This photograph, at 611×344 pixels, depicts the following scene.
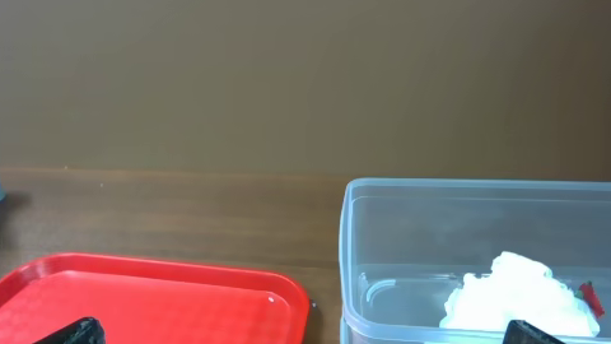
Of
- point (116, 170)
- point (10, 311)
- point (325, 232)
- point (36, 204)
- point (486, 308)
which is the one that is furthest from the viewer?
point (116, 170)

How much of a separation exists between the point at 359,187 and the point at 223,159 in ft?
1.099

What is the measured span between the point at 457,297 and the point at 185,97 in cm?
46.6

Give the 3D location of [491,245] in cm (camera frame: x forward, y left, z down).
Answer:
(38.6, -17.6, 6.9)

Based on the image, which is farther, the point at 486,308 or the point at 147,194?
the point at 147,194

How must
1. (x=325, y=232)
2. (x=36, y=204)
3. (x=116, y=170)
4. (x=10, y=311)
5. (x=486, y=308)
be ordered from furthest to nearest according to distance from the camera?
(x=116, y=170)
(x=36, y=204)
(x=325, y=232)
(x=10, y=311)
(x=486, y=308)

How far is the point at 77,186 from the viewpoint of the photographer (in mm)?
618

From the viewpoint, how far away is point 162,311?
1.191 feet

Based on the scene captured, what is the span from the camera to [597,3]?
49.8 cm

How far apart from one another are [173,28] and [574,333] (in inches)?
22.09

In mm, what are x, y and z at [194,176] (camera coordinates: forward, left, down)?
(642, 173, 7)

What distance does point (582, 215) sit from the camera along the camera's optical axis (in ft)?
1.165

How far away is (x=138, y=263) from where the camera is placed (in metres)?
0.408

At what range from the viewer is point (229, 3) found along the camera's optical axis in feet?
1.809

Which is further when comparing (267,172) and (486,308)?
(267,172)

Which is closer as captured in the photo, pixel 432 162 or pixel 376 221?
pixel 376 221

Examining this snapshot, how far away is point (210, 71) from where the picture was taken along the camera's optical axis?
1.940 ft

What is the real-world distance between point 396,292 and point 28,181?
0.587 m

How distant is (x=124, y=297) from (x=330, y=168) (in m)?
0.344

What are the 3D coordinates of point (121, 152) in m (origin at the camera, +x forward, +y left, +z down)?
(0.660, 0.295, -0.031)

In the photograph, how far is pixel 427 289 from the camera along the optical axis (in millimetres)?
380

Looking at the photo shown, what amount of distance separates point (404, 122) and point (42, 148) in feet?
1.904

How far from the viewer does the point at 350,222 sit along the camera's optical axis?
30.7 cm
